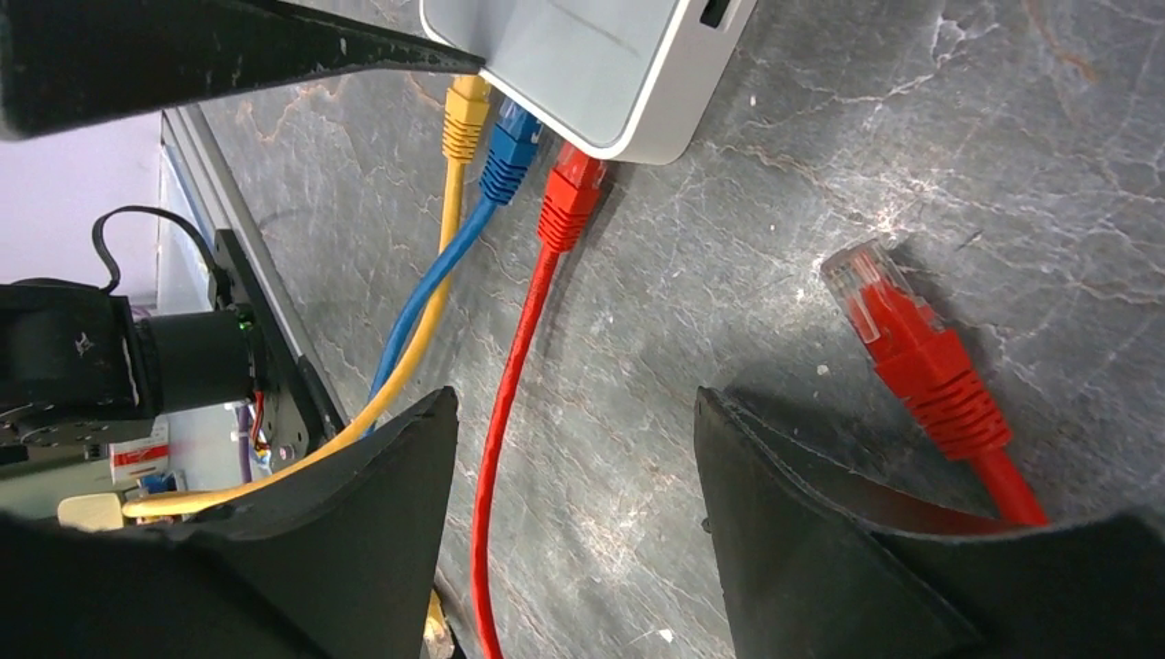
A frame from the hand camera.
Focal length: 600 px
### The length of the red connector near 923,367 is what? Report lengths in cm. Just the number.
6

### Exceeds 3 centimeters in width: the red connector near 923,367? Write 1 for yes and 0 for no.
0

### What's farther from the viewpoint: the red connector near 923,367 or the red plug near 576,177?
red plug

